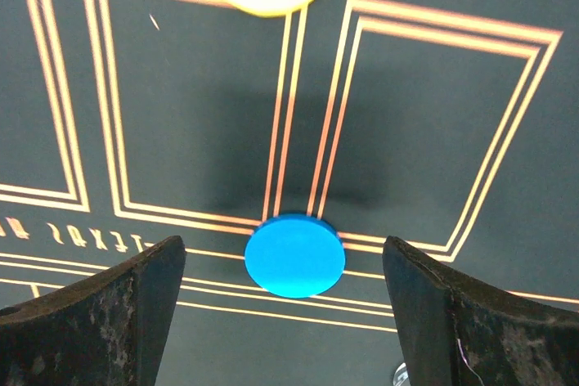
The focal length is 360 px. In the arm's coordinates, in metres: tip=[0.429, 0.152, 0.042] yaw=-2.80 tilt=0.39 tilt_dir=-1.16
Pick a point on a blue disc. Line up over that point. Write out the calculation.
Blue disc: at (293, 251)
Spot straight below the gripper: (287, 219)
Offset right in the picture ≈ 0.002 m
Offset up in the picture ≈ -0.019 m
Picture right, in the arm's axes = (cos(yaw), sin(yaw)) = (cos(-2.80), sin(-2.80)) = (-0.942, -0.335)
Picture up, in the arm's axes = (-sin(yaw), cos(yaw)) = (0.335, -0.942)
Move = offset right × picture right + offset up × picture up = 0.002 × (-0.942, -0.335) + (-0.019) × (0.335, -0.942) = (-0.008, 0.017) m
Goal = tip + move = (0.429, 0.152) + (-0.008, 0.017) = (0.421, 0.169) m
Distance to move = √((-0.008)² + 0.017²) = 0.019 m
Lined up before the move (within 0.02 m)? 0.019 < 0.02, so yes
